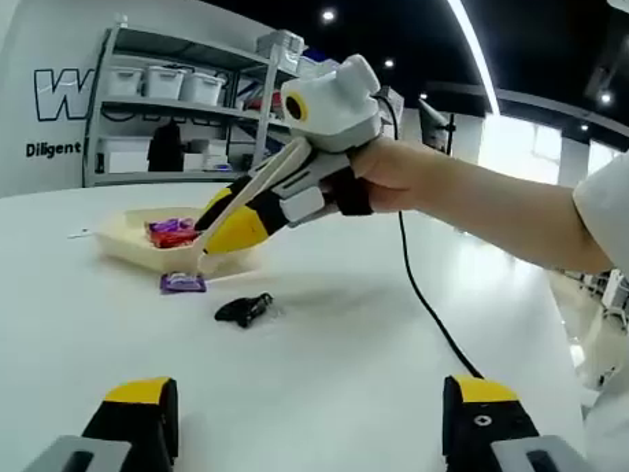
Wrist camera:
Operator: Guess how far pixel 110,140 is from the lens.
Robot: 168.3 cm
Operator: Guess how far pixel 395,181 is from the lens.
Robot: 25.5 cm
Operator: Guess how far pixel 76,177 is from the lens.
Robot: 190.0 cm
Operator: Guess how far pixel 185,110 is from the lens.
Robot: 213.2 cm
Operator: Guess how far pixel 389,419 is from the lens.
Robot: 13.3 cm
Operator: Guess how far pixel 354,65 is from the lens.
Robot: 20.4 cm
